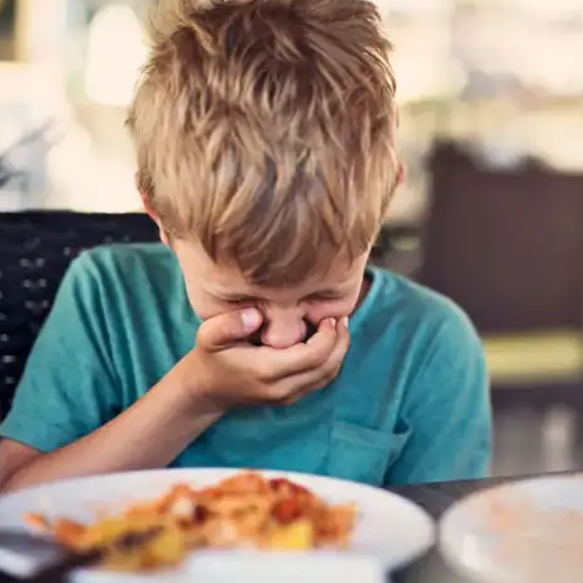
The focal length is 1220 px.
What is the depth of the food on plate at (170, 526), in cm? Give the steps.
Edge pixels: (60, 542), (352, 505)
Physical size ~ 17.9 cm
Apparent size = sqrt((352 - 60)**2 + (542 - 505)**2) = 294 px
Distance = focal length * physical size / apparent size = 1220 * 17.9 / 294 = 74.3 cm
